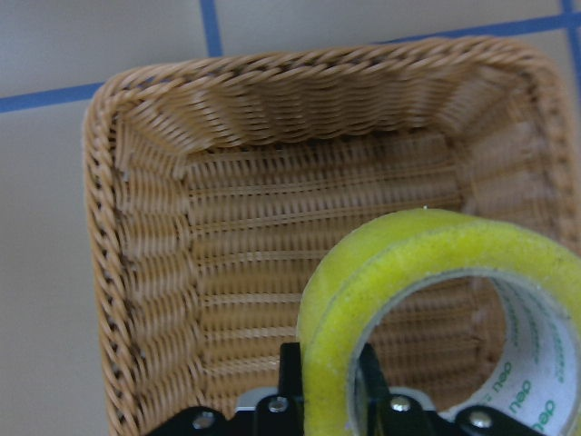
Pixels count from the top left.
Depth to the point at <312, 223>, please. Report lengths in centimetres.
Its depth is about 26.9 centimetres.

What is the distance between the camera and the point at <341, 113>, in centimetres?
It's 25.0 centimetres away.

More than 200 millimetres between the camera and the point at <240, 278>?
Yes

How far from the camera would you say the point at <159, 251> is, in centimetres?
About 24.0 centimetres from the camera.

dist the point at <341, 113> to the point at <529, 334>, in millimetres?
~151 millimetres

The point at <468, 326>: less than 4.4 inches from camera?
No

